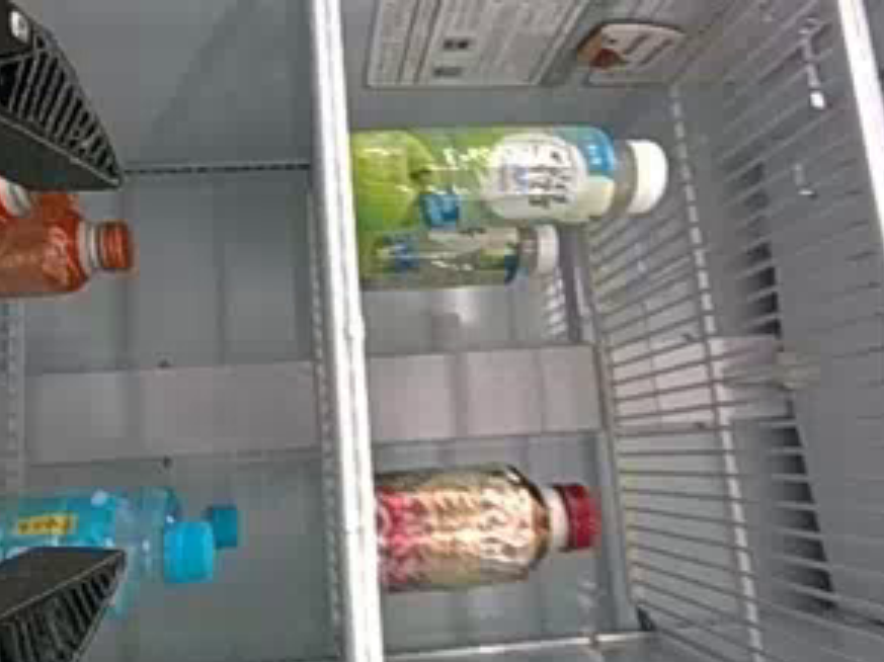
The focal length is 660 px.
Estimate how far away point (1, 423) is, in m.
0.602
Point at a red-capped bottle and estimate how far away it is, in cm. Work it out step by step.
Position in the image: (472, 523)
Edges: (484, 465), (492, 584)
Span in pixels = √((492 − 484)² + (584 − 465)²) = 119 px
Actual span ≈ 6.2 cm
Distance from the camera = focal length × actual span / span in pixels = 660 × 6.2 / 119 = 34.4 cm
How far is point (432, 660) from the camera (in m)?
0.586
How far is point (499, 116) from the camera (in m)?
0.574
